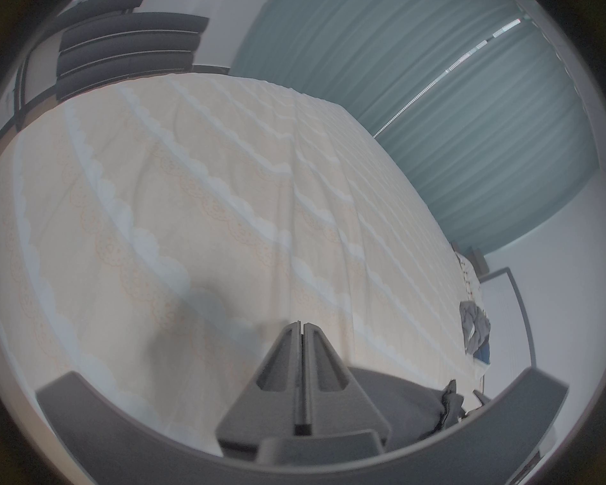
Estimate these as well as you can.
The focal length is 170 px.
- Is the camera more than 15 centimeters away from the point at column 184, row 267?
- No
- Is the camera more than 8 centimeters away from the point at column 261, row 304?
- Yes
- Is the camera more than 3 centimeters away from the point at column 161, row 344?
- Yes
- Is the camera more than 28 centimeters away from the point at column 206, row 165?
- No
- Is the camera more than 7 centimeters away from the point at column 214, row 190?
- Yes
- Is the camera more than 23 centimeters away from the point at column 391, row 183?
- Yes
